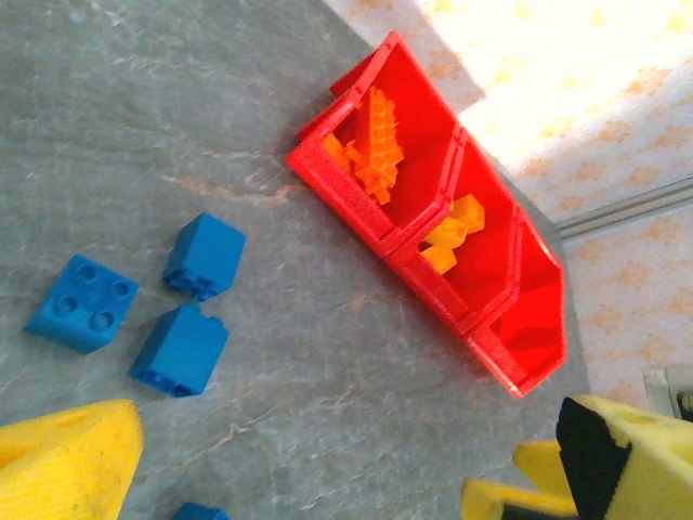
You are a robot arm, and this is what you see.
A curtain drawn across the picture starting from the left side would cover which first, the small yellow block at (441, 255) or the blue brick at (82, 311)?
[A] the blue brick
[B] the small yellow block
=> A
A rope from the camera is just long enough to reach the blue brick at (82, 311). Would it reach the small yellow block at (441, 255) too?
[A] no
[B] yes
=> A
If the gripper traveled in a straight line from the camera to each object, which trip would be shorter, the blue brick at (82, 311) or the small yellow block at (441, 255)?
[A] the small yellow block
[B] the blue brick
=> B
Suppose the frame gets spun around a half turn. Would the small yellow block at (441, 255) then be to the left or right of the blue brick at (82, 311)?
[A] left
[B] right
=> A
